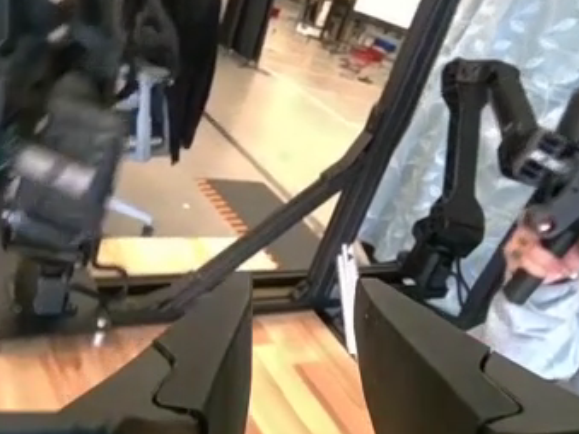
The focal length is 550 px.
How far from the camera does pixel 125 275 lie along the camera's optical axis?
26.02 inches

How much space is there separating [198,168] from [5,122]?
3.228 m

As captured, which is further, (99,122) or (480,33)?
(480,33)

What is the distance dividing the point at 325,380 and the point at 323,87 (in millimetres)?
5219

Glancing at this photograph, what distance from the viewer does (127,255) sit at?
726mm

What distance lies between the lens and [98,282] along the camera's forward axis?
0.634 m

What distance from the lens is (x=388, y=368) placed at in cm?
8.6

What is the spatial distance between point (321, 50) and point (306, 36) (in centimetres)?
20.9

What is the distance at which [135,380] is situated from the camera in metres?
0.065

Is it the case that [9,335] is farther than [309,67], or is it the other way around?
[309,67]

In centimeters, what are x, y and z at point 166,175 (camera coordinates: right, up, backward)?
(-71.1, 24.0, -314.3)

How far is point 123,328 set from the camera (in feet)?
2.013

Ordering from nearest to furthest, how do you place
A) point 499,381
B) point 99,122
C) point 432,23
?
point 499,381 < point 99,122 < point 432,23

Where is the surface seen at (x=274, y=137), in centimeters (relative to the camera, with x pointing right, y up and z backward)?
(-12.3, 59.4, -414.4)

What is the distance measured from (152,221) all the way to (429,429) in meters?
2.645

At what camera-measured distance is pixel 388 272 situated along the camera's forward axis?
36.03 inches

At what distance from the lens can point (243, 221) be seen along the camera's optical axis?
2.955 meters

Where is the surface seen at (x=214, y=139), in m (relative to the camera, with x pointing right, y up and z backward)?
(-0.545, 0.557, -3.942)

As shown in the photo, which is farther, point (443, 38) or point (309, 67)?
point (309, 67)

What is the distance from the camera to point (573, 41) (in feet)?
7.045

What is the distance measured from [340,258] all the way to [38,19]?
0.544 meters

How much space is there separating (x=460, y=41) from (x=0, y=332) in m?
2.368

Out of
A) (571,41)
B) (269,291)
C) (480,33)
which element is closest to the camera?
(269,291)
